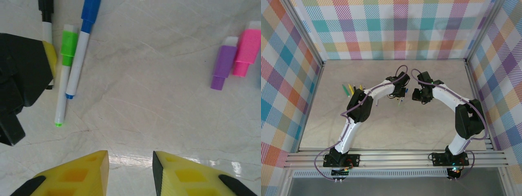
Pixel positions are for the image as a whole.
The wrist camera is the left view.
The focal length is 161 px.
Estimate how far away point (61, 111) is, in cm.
18.4
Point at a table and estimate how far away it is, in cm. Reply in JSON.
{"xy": [163, 106], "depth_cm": 15.6}
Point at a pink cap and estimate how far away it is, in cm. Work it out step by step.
Pixel: (247, 51)
Endpoints: (242, 76), (254, 20)
Size in pixels = sqrt((254 - 242)^2 + (76 - 20)^2) = 57 px
True size: about 4.2 cm
Depth = focal length * true size / size in pixels = 161 * 4.2 / 57 = 11.9 cm
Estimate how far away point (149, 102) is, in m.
0.160
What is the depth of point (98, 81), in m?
0.172
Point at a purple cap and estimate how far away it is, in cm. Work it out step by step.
Pixel: (222, 67)
Endpoints: (215, 89), (232, 36)
Size in pixels = sqrt((232 - 215)^2 + (89 - 36)^2) = 56 px
True size: about 4.5 cm
Depth = focal length * true size / size in pixels = 161 * 4.5 / 56 = 12.9 cm
